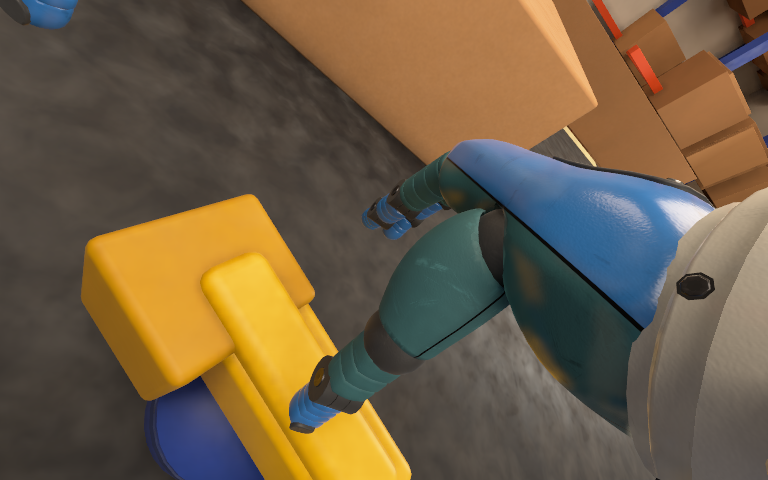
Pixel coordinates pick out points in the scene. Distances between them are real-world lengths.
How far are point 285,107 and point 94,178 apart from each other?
9.66 inches

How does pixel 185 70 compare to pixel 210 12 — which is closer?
pixel 185 70

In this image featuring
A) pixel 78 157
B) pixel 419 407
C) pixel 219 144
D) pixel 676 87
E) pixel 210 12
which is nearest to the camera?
pixel 78 157

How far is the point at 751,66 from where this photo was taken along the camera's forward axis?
2923 millimetres

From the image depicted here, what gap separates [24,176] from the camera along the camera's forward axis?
0.247 meters

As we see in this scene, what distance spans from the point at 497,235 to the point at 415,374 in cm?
37.0

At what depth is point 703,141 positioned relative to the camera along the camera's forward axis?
224.8cm

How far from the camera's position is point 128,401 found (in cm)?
23.4

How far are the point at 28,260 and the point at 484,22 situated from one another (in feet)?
1.744

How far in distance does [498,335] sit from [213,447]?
0.468m

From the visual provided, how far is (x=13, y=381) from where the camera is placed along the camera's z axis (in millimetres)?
204

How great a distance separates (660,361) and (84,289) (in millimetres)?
244

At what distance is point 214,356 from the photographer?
160mm

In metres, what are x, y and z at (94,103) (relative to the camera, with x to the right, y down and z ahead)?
(-0.261, -0.123, 0.299)

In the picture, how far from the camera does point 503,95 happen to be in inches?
19.99

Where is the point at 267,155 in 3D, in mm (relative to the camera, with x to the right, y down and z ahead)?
(-141, -102, 401)

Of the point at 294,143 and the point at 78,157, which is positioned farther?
the point at 294,143

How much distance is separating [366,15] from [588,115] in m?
1.718

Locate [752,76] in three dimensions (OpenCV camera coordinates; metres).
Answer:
(3.307, -1.467, 2.975)

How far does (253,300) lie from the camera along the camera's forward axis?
0.174 metres

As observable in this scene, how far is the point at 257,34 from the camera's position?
18.83 inches

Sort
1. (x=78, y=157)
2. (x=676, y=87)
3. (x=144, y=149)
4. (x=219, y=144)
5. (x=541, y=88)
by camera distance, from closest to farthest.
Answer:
(x=78, y=157)
(x=144, y=149)
(x=219, y=144)
(x=541, y=88)
(x=676, y=87)

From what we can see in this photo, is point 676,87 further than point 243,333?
Yes
